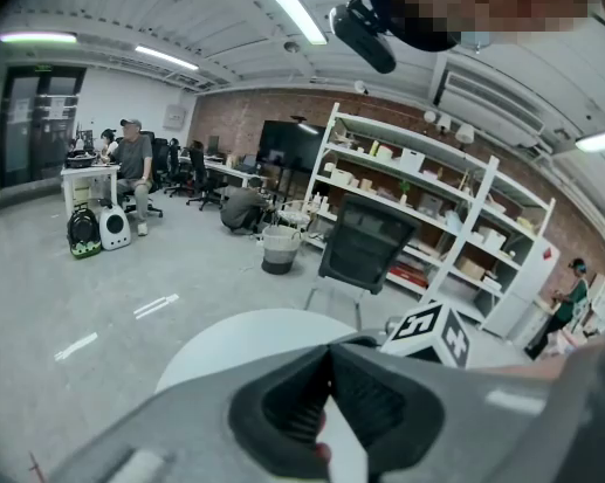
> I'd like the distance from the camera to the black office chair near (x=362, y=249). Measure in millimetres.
1047 millimetres
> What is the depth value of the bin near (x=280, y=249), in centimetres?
158.6 centimetres
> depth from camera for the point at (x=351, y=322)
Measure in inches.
50.3 inches
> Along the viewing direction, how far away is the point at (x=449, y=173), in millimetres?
1798 millimetres
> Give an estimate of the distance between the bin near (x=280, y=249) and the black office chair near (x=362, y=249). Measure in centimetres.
78.4 centimetres
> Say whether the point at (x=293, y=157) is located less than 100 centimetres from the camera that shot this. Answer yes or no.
no
